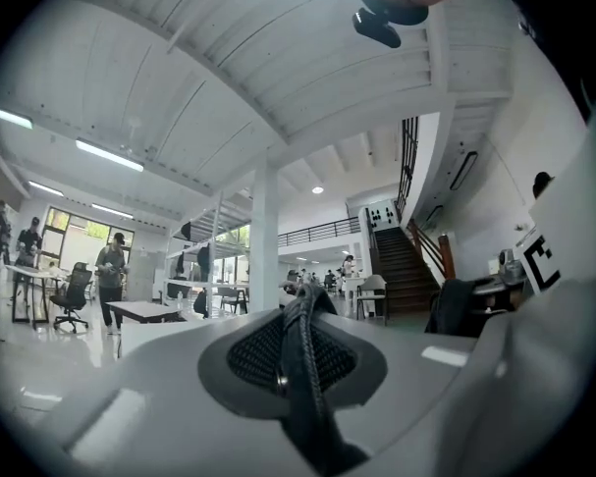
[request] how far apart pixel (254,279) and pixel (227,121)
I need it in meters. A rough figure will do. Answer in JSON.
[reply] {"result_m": 1.9}
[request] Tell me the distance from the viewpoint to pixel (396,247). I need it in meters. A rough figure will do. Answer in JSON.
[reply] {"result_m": 4.6}
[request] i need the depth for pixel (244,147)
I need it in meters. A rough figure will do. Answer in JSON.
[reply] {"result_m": 1.9}
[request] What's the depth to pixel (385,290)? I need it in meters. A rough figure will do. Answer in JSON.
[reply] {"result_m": 2.2}
